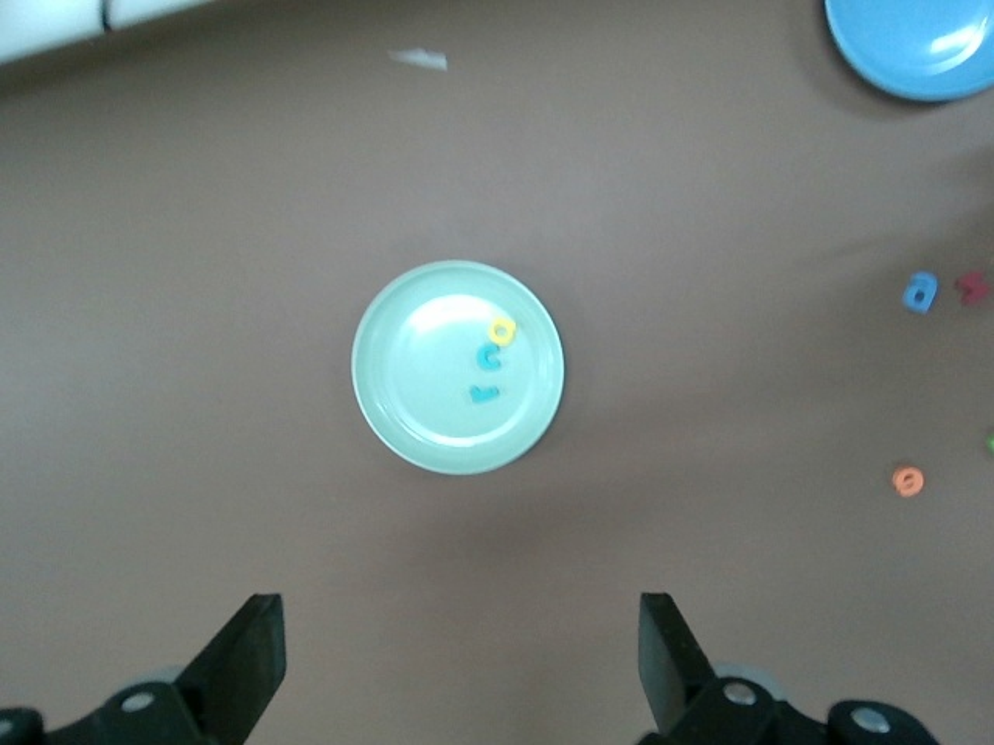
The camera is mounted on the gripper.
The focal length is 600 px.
Input: How wide does the green plate at pixel [457, 349] measure?
Output: 19.7cm
Input: Distance of the green plate at pixel [457, 349] from the lens?
Output: 57.8cm
